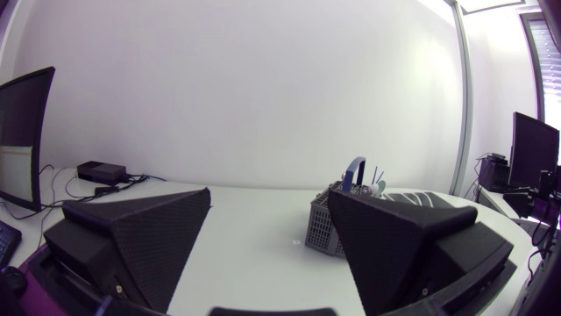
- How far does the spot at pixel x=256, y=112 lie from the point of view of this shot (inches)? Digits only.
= 30.4
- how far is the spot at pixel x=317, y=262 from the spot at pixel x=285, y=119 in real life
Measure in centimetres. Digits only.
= 55.2
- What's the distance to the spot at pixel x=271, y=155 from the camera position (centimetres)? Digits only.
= 80.7
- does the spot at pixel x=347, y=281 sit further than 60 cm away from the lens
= no
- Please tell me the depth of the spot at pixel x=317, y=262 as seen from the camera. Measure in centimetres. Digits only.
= 37.1
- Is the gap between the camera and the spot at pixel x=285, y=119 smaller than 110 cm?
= yes
